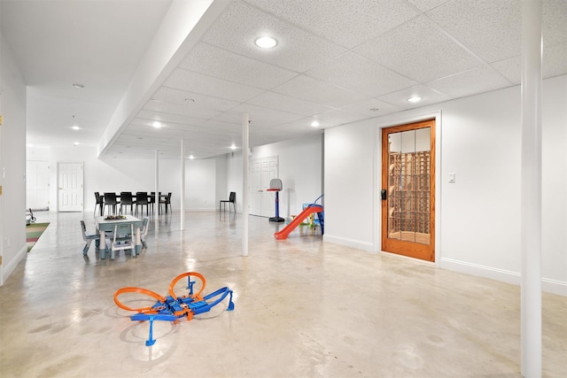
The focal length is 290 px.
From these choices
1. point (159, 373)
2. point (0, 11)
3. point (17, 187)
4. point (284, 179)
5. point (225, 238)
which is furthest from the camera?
point (284, 179)

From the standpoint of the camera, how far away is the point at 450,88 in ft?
12.2

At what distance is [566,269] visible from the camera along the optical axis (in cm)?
323

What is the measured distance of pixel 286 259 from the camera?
469 centimetres

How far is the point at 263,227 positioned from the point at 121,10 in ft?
20.3

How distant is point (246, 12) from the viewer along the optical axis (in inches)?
84.2

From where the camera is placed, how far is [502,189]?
371 cm

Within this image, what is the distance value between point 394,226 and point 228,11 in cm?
426

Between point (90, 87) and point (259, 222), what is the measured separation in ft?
19.2

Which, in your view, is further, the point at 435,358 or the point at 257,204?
the point at 257,204

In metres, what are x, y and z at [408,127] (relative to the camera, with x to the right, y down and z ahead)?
(2.11, -1.05, 4.87)

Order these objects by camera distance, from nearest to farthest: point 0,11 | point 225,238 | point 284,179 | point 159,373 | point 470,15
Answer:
point 159,373 → point 470,15 → point 0,11 → point 225,238 → point 284,179

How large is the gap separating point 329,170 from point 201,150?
5667 mm

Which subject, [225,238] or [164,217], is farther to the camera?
[164,217]

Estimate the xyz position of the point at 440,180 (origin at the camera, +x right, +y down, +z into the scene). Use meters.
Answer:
(2.37, -0.13, 4.34)

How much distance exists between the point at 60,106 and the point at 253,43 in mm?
6129

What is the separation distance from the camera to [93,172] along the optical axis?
43.2ft

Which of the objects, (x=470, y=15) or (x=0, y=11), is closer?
(x=470, y=15)

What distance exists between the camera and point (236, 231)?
24.8 feet

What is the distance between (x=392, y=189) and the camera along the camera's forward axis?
512 cm

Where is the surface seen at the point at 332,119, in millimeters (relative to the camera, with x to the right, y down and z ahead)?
(930, -1307, 5457)

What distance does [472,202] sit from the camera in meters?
3.99

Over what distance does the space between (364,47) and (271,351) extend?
2677 millimetres
